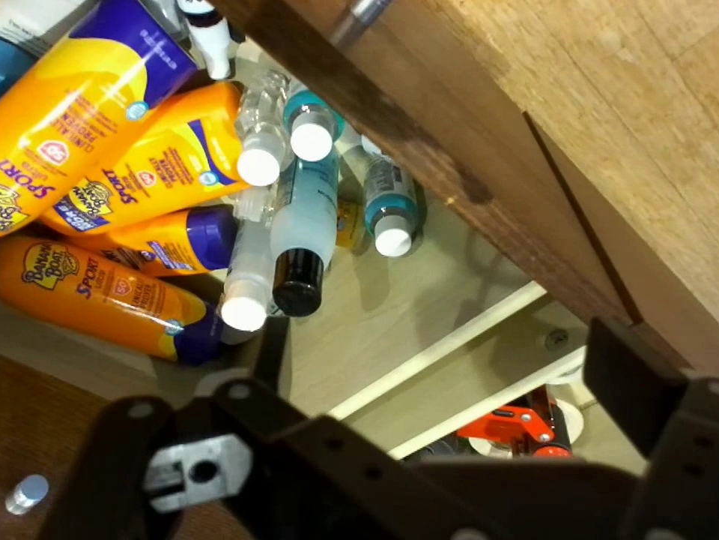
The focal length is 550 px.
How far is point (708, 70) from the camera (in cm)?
108.1
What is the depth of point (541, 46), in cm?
105.9
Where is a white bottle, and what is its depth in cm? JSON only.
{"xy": [305, 214], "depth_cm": 31.2}
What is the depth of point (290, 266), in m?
0.290
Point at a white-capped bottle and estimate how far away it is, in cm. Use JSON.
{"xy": [311, 121], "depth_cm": 29.1}
